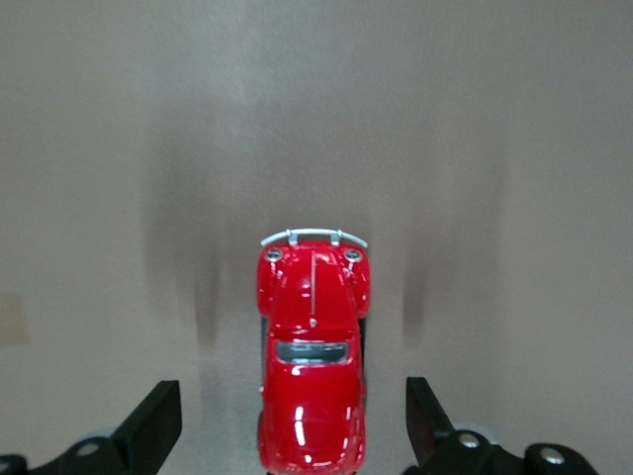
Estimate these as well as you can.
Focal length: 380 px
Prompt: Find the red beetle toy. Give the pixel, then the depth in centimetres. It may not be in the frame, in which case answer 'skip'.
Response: (311, 356), 13.6 cm

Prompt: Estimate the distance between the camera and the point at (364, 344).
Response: About 17.0 cm from the camera.

